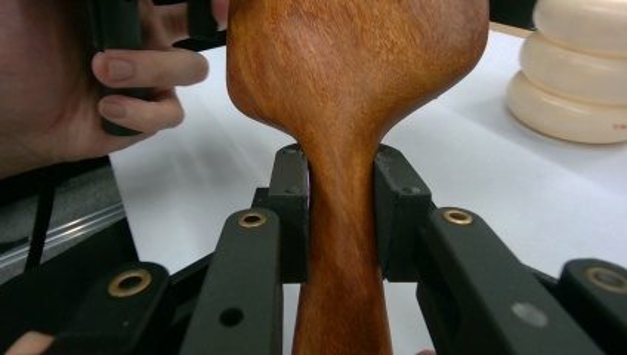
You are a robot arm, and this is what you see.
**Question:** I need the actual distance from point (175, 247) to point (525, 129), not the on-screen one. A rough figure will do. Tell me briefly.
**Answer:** Point (175, 247) and point (525, 129) sit about 28 centimeters from each other.

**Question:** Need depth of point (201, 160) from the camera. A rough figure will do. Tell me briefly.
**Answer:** From the viewpoint of this photo, point (201, 160) is 25 centimeters away.

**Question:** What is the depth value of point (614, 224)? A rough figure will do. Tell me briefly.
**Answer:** Point (614, 224) is at a depth of 19 centimeters.

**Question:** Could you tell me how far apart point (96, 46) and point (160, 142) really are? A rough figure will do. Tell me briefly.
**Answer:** Measured point to point, point (96, 46) and point (160, 142) are 13 centimeters apart.

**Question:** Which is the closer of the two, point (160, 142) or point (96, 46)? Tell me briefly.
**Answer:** Of point (160, 142) and point (96, 46), the camera is closer to point (96, 46).

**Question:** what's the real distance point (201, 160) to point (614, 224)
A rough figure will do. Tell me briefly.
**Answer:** The direct distance between point (201, 160) and point (614, 224) works out to 28 centimeters.

